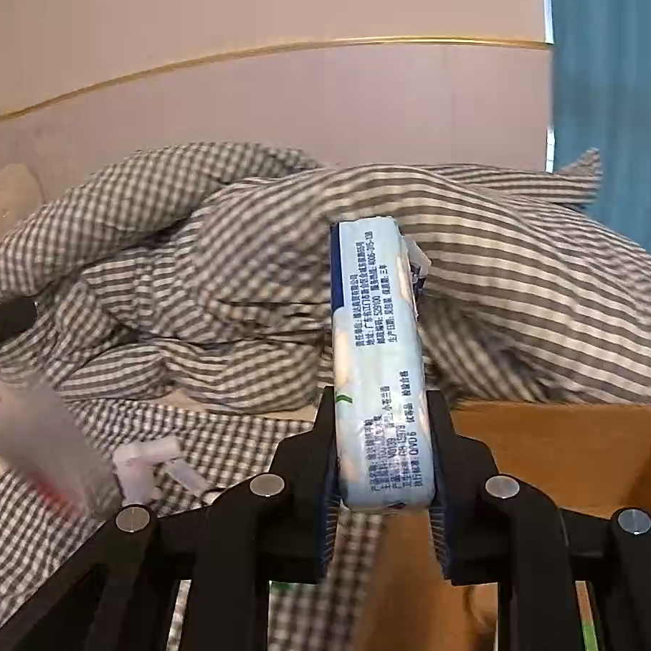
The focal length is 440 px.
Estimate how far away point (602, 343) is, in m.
0.377
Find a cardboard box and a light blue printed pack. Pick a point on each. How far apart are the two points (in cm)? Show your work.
Cardboard box: pixel (599, 461), depth ≈ 39.4 cm
Light blue printed pack: pixel (380, 383), depth ≈ 9.4 cm
Offset across the image ≈ 27.5 cm
Depth offset = 39.4 - 9.4 = 30.0 cm
Total distance = sqrt(offset across the image^2 + depth offset^2) = sqrt(27.5^2 + 30.0^2) = 40.7 cm
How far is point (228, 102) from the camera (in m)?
1.307
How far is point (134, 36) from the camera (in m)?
1.203
